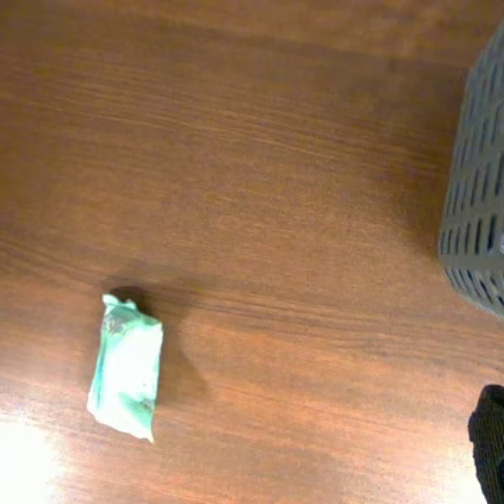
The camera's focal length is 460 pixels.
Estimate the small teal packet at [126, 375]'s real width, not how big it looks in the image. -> Probably around 5.5 cm.
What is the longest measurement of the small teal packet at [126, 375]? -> It measures roughly 11.5 cm.
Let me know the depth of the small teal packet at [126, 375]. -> Approximately 40.1 cm.
